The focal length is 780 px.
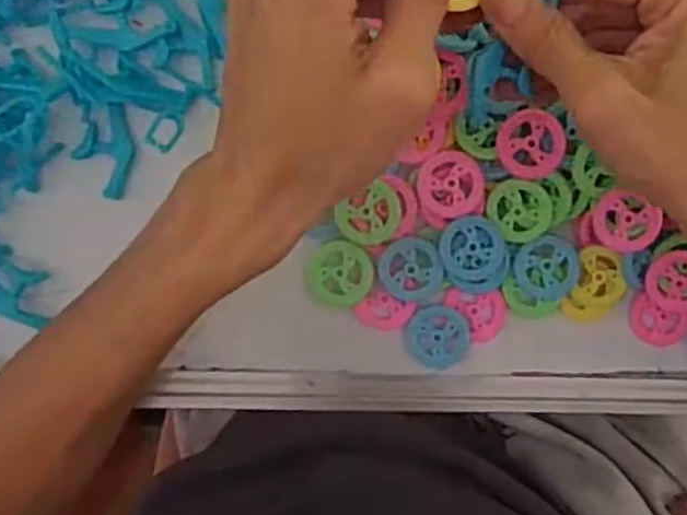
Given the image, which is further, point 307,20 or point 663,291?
point 663,291

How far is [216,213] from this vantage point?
26.7 centimetres

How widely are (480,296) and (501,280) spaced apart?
13 mm

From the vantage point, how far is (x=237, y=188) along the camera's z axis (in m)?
0.264

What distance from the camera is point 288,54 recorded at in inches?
9.43

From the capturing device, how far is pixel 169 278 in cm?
27.6

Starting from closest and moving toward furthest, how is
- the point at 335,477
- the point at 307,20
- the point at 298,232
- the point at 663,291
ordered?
1. the point at 307,20
2. the point at 298,232
3. the point at 663,291
4. the point at 335,477

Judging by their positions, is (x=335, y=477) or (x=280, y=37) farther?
(x=335, y=477)

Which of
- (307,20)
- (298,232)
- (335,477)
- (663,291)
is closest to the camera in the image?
(307,20)

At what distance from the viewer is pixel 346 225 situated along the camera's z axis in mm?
356

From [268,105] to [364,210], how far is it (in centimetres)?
10.7

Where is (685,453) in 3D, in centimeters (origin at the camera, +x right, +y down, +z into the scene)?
(23.1, 13.2, 50.1)

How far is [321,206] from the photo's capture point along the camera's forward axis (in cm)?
26.5

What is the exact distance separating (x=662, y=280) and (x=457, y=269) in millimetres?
96

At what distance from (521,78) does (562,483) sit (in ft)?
1.050

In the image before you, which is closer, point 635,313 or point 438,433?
point 635,313

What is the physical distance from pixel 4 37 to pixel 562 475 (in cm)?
40.6

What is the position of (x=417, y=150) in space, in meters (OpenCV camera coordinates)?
(0.034, -0.049, 0.352)

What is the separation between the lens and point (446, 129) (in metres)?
0.349

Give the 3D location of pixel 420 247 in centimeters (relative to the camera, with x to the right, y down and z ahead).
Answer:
(3.5, -0.4, 35.4)

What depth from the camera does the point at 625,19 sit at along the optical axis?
268 mm

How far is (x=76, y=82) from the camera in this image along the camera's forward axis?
1.120 feet

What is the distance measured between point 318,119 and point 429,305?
146 millimetres
